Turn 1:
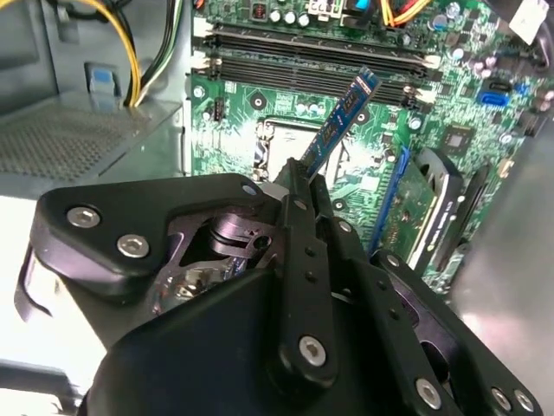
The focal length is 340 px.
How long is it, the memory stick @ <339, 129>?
That's around 5.0 centimetres.
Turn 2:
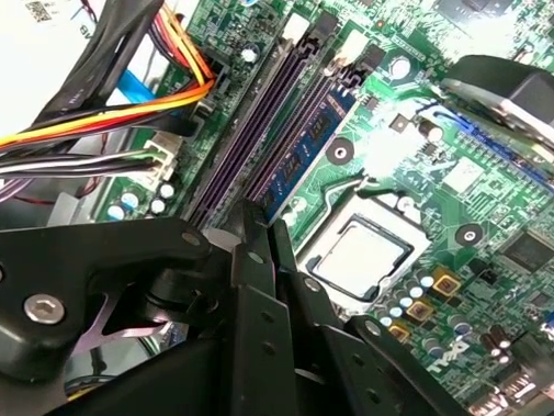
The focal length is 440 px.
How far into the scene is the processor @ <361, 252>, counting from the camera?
Roughly 20.6 centimetres.
